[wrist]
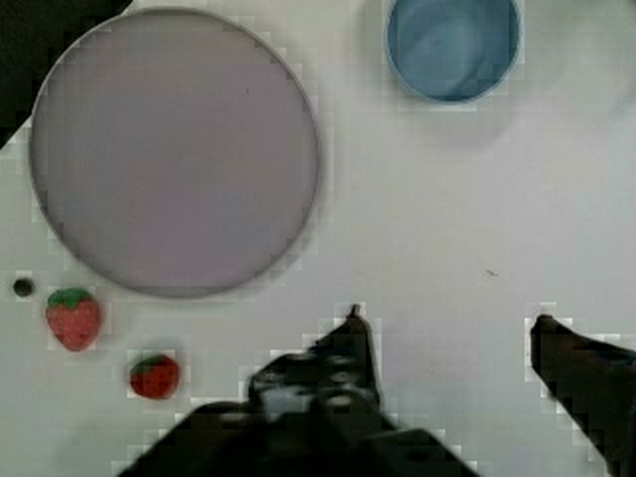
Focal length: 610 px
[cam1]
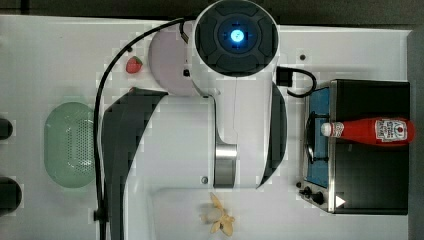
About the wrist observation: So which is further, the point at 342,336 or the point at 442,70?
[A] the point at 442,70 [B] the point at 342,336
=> A
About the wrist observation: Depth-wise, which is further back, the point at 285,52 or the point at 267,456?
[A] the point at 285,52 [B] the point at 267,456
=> A
